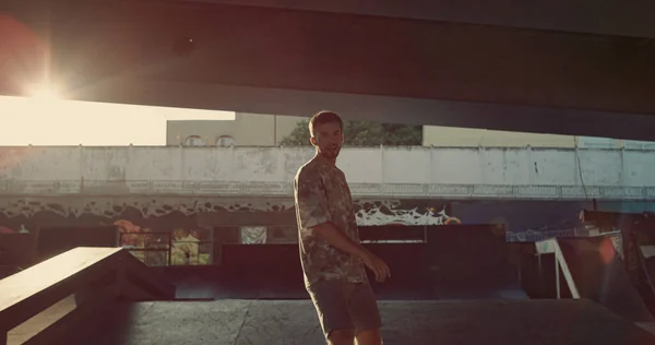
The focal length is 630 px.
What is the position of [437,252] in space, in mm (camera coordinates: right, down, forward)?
(1968, 1439, 11289)

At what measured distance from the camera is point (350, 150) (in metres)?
26.2

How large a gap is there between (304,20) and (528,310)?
5.16m

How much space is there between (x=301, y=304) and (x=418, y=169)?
19.6m

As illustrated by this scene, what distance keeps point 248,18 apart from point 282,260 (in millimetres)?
4279

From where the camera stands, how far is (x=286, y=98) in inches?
397

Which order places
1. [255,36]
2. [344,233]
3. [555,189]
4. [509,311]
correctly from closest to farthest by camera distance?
1. [344,233]
2. [509,311]
3. [255,36]
4. [555,189]

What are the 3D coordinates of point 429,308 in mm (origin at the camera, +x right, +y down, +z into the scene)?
(1052, 1401, 6488)

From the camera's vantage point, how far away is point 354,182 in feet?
85.0

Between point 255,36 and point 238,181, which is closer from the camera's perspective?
point 255,36

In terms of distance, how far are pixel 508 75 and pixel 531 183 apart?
56.0 feet

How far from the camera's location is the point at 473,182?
25.6 meters

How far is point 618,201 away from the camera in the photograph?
84.3 feet

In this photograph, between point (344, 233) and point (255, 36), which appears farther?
point (255, 36)

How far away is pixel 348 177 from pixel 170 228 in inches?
309

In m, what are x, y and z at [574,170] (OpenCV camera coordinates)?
(10.15, -0.07, 25.84)

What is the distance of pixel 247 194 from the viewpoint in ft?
84.8

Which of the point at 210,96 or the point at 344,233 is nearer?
the point at 344,233

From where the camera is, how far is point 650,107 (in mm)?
9633

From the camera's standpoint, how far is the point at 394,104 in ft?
32.9

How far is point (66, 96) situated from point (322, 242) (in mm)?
8223

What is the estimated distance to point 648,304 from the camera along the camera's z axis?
915cm

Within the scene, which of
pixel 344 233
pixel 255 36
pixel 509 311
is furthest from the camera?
pixel 255 36
